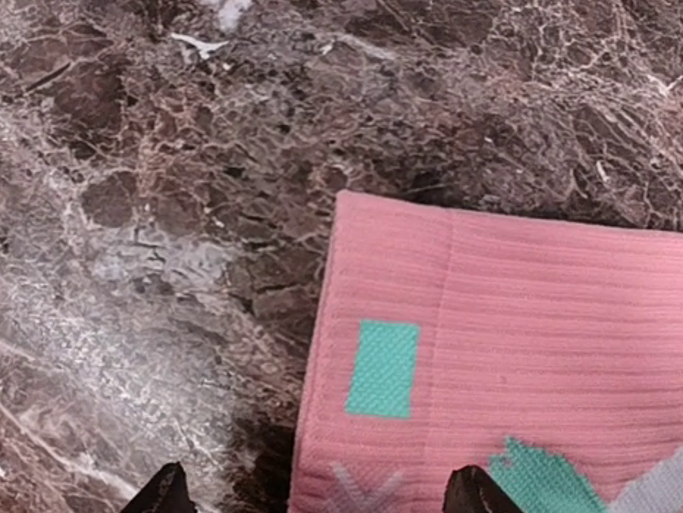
What's the z-distance of the point at column 291, row 334 from the camera? Use a full sentence. The estimated depth of the point at column 291, row 334 from the camera is 12.2 cm.
How far off is the point at column 138, row 415 from whoever took this picture? Use a full sentence. In this image, the depth of the point at column 138, row 415 is roughly 11.9 cm.
How far back from the lens is the point at column 107, row 152? Use a full sentence. The point at column 107, row 152 has a depth from the camera of 12.8 cm.
How far is the point at column 175, row 354 from me, looking through this camera? Use a full sentence. The point at column 175, row 354 appears at a camera distance of 12.1 cm.
What's the distance between the point at column 475, row 150 and the point at column 175, row 354? Use a full sentence. The estimated distance from the point at column 175, row 354 to the point at column 475, row 150 is 9.4 cm.
how far away is the point at column 58, row 385 from the camera in this shot
Use a full sentence. The scene depth at the point at column 58, row 385 is 11.9 cm.
Distance from camera to the point at column 475, row 150: does it exceed 30 cm? No
